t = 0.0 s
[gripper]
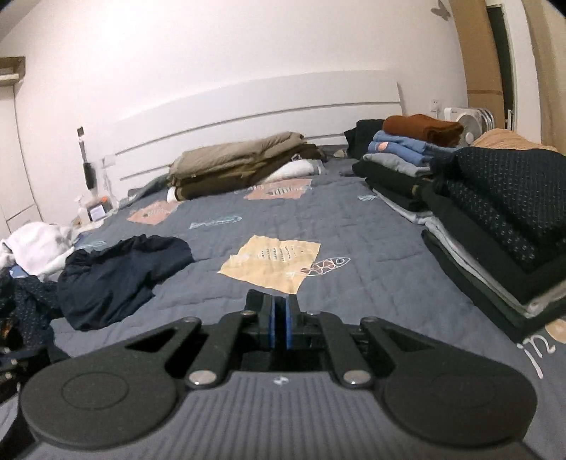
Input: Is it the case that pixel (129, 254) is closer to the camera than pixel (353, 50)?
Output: Yes.
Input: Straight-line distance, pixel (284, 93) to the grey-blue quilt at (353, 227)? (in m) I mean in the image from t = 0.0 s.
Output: About 0.952 m.
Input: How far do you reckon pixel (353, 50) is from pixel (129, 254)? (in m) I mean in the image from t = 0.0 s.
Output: About 1.453 m.
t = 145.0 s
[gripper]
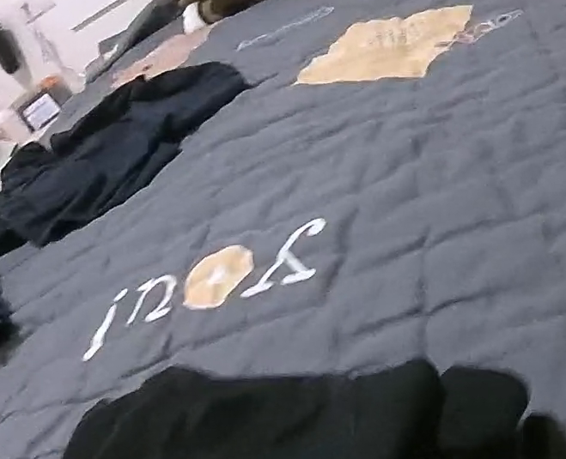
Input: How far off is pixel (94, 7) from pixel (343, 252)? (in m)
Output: About 1.634 m.
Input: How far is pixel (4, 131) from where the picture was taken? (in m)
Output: About 1.779 m.
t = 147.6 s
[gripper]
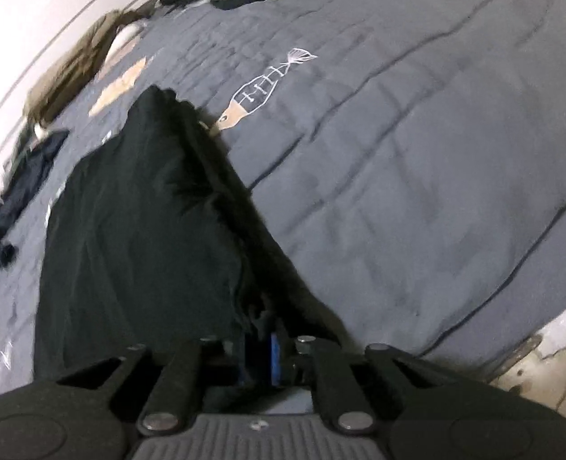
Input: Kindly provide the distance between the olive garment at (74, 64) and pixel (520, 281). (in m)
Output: About 1.609 m.
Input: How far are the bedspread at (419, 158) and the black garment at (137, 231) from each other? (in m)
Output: About 0.184 m.
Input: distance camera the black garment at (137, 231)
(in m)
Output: About 0.207 m.
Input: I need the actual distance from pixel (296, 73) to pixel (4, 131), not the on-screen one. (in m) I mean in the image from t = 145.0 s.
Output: About 1.300 m.
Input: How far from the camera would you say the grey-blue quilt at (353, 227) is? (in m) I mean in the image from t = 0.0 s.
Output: About 0.647 m.
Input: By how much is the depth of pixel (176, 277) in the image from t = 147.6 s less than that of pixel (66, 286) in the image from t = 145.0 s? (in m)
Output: 0.430 m.
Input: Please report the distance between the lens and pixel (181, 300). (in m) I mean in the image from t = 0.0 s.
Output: About 0.480 m.
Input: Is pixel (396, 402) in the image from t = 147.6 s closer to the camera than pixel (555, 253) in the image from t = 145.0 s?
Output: Yes.
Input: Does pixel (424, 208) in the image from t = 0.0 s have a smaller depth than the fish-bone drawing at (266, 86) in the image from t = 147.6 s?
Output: No.
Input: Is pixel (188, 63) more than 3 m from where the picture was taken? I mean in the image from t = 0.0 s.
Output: No.
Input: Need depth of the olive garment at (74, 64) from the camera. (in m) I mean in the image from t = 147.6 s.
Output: About 1.122 m.
